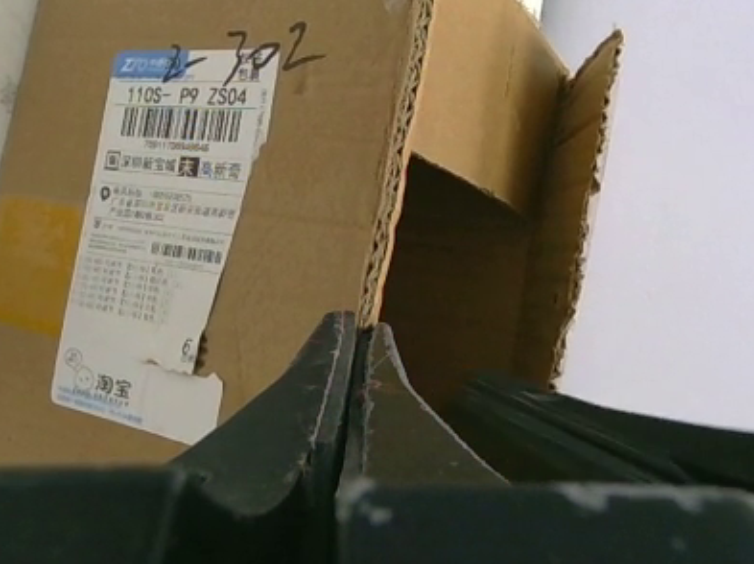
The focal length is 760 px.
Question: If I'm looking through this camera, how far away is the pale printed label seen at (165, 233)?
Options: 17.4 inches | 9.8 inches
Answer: 9.8 inches

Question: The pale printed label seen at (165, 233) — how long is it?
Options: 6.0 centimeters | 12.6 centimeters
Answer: 12.6 centimeters

